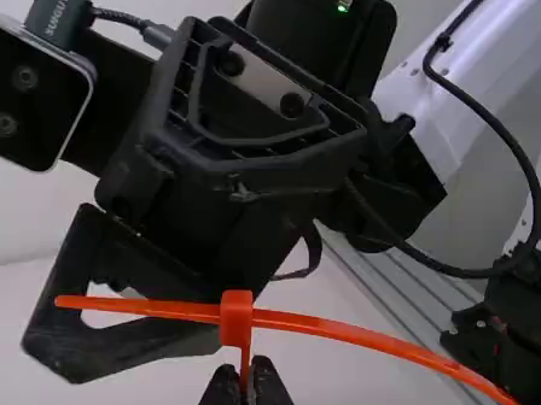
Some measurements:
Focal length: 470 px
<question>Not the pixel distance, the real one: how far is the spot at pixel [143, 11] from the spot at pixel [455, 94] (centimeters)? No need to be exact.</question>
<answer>Just about 63 centimeters.</answer>
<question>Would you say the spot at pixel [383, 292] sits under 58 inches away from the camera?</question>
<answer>Yes.</answer>
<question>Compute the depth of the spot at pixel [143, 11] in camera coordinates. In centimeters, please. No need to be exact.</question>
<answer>Estimated at 76 centimeters.</answer>
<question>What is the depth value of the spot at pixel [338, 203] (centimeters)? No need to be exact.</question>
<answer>Somewhere near 24 centimeters.</answer>
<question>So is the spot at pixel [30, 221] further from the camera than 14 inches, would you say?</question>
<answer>Yes.</answer>
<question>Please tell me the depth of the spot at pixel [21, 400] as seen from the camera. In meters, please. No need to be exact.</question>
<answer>Maybe 0.54 meters.</answer>
